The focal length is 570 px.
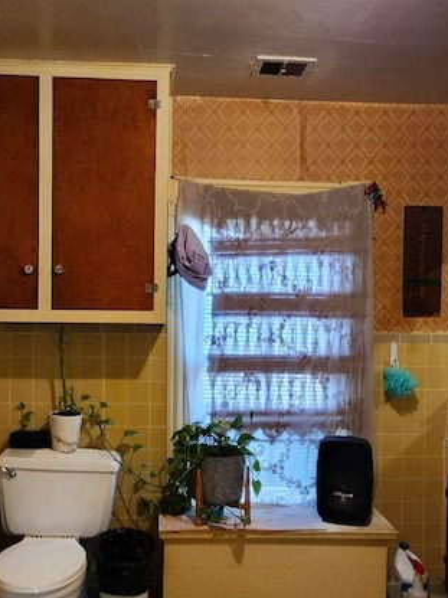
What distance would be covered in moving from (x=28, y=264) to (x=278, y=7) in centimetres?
132

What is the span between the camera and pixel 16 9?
1.91 meters

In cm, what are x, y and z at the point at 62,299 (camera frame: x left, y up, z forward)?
(68, 0, 235)

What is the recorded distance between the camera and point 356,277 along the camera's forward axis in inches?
109

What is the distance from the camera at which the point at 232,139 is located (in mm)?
2737

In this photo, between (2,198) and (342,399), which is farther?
(342,399)

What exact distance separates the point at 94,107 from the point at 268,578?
210 cm

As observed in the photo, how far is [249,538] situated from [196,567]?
256 millimetres

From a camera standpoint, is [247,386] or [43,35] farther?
[247,386]

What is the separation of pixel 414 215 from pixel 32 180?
1.78m

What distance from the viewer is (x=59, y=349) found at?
2.62m

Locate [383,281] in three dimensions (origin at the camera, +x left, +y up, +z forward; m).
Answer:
(-0.77, 0.07, 2.86)

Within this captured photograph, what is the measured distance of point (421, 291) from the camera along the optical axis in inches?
113

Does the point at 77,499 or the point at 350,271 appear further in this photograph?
the point at 350,271

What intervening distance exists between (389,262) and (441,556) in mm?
1475

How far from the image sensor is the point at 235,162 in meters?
2.74

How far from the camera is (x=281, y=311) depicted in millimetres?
2726

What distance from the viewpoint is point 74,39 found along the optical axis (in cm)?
214

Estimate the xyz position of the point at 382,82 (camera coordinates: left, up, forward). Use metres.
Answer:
(-0.66, 0.91, 2.56)

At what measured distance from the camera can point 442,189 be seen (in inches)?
114

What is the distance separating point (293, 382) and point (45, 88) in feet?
5.51
